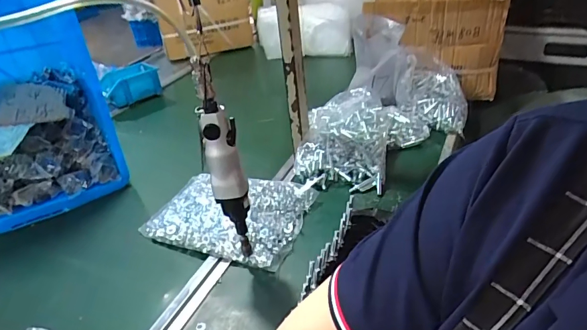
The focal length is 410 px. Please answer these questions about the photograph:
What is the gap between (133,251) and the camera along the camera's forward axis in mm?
712

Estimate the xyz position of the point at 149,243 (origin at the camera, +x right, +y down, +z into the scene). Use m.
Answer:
(-0.260, 0.140, 0.734)

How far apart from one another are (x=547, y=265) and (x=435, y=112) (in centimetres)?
79.4

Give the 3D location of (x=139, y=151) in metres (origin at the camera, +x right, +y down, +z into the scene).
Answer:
(-0.471, -0.040, 1.251)

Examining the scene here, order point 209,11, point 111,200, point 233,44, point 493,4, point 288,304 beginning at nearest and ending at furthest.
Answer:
point 288,304 → point 111,200 → point 493,4 → point 209,11 → point 233,44

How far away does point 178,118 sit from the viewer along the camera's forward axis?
4.200 feet

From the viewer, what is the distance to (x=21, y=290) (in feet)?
2.205

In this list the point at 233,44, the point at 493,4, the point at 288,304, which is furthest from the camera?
the point at 233,44

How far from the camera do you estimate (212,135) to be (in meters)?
0.533

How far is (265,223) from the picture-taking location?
2.291ft

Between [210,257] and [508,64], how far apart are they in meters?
1.795

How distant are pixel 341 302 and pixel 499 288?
121mm

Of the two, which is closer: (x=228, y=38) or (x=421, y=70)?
(x=421, y=70)

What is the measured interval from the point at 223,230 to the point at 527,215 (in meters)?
0.521

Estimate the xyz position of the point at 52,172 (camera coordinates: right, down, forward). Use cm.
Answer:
(-49.2, 1.6, 83.4)

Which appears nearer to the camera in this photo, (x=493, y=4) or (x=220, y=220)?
(x=220, y=220)

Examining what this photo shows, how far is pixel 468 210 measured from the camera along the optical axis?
24.9 centimetres

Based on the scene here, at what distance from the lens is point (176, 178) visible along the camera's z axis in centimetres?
135.3

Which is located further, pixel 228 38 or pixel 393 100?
pixel 228 38

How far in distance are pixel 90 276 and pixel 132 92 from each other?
76.0 cm

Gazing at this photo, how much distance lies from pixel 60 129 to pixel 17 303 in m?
0.375

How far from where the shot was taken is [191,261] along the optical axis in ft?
2.258

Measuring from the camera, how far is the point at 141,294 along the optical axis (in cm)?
65.4
